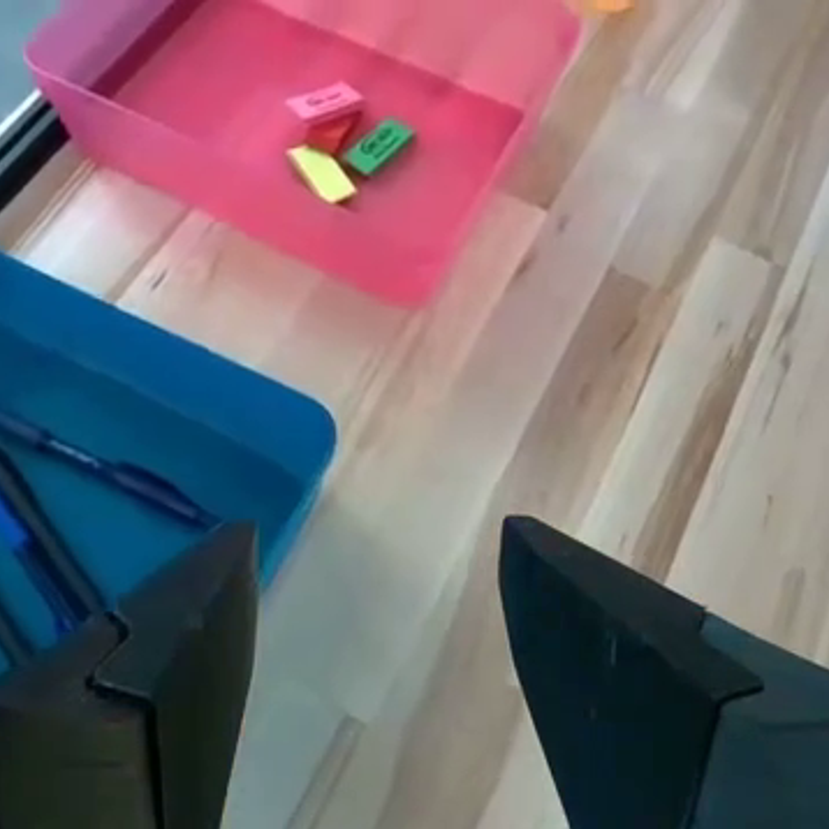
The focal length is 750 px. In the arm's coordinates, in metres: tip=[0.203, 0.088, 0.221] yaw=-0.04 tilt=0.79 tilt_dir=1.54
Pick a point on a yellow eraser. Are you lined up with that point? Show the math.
Yellow eraser: pixel (316, 165)
Going straight down, the gripper lands at: (354, 704)
Error right in the picture ≈ -0.018 m
Error up in the picture ≈ 0.300 m
Picture right, in the arm's axes = (cos(yaw), sin(yaw)) = (cos(-0.04), sin(-0.04)) = (0.999, -0.040)
Picture up, in the arm's axes = (-sin(yaw), cos(yaw)) = (0.040, 0.999)
Move = error right × picture right + error up × picture up = -0.018 × (0.999, -0.040) + 0.300 × (0.040, 0.999) = (-0.006, 0.300) m
Goal = tip + move = (0.203, 0.088) + (-0.006, 0.300) = (0.197, 0.388) m
Length of the move = √((-0.006)² + 0.300²) = 0.300 m
Lined up (within 0.02 m)? 0.300 ≥ 0.02, so no
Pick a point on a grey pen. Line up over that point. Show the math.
Grey pen: pixel (130, 478)
Going straight down, the gripper lands at: (354, 704)
Error right in the picture ≈ -0.107 m
Error up in the picture ≈ 0.104 m
Picture right, in the arm's axes = (cos(yaw), sin(yaw)) = (cos(-0.04), sin(-0.04)) = (0.999, -0.040)
Picture up, in the arm's axes = (-sin(yaw), cos(yaw)) = (0.040, 0.999)
Move = error right × picture right + error up × picture up = -0.107 × (0.999, -0.040) + 0.104 × (0.040, 0.999) = (-0.103, 0.108) m
Goal = tip + move = (0.203, 0.088) + (-0.103, 0.108) = (0.100, 0.196) m
Length of the move = √((-0.103)² + 0.108²) = 0.149 m
Lined up to begin with (within 0.02 m)? 0.149 ≥ 0.02, so no
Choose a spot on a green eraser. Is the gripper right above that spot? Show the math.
Green eraser: pixel (378, 147)
Going straight down, the gripper lands at: (354, 704)
Error right in the picture ≈ 0.020 m
Error up in the picture ≈ 0.311 m
Picture right, in the arm's axes = (cos(yaw), sin(yaw)) = (cos(-0.04), sin(-0.04)) = (0.999, -0.040)
Picture up, in the arm's axes = (-sin(yaw), cos(yaw)) = (0.040, 0.999)
Move = error right × picture right + error up × picture up = 0.020 × (0.999, -0.040) + 0.311 × (0.040, 0.999) = (0.032, 0.310) m
Goal = tip + move = (0.203, 0.088) + (0.032, 0.310) = (0.235, 0.398) m
Length of the move = √(0.032² + 0.310²) = 0.312 m
Lined up (within 0.02 m)? 0.312 ≥ 0.02, so no
